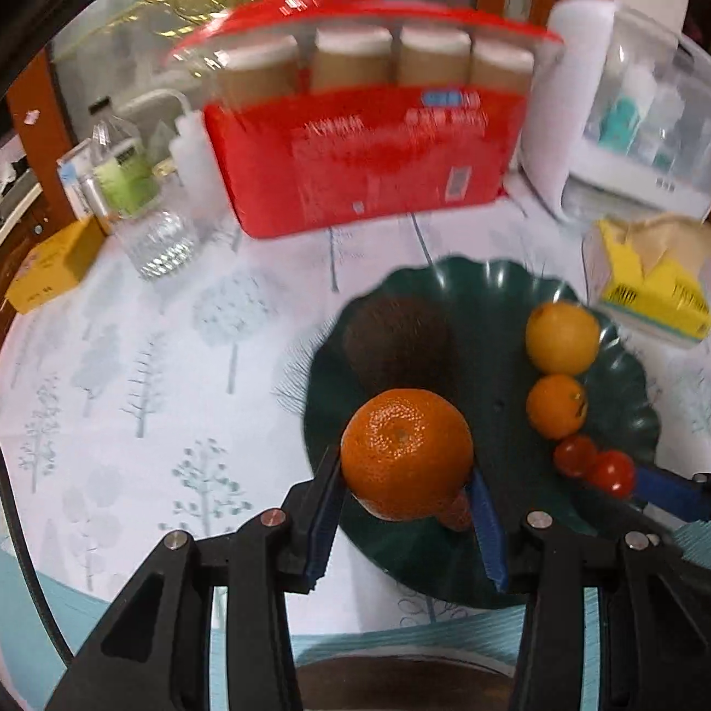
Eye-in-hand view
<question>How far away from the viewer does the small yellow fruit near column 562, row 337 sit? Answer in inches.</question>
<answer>7.6 in</answer>
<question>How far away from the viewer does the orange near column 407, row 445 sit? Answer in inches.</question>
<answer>3.9 in</answer>
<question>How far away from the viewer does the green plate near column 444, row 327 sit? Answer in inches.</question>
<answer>7.6 in</answer>
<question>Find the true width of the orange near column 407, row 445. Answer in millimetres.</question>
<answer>43 mm</answer>
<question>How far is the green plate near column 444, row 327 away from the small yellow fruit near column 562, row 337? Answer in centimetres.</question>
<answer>7.6 cm</answer>
